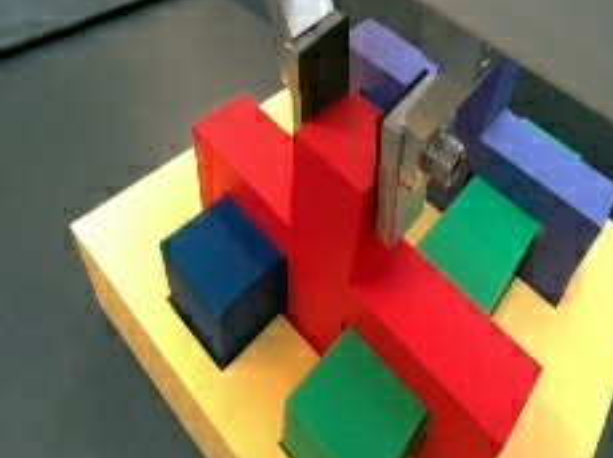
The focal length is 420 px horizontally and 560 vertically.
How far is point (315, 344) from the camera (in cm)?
18.4
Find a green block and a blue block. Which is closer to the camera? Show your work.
Green block: at (353, 424), depth ≈ 13.9 cm
Blue block: at (225, 278), depth ≈ 16.2 cm
Depths: 13.9 < 16.2
Closer: green block
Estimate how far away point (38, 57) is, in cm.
35.2
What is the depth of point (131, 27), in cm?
39.3
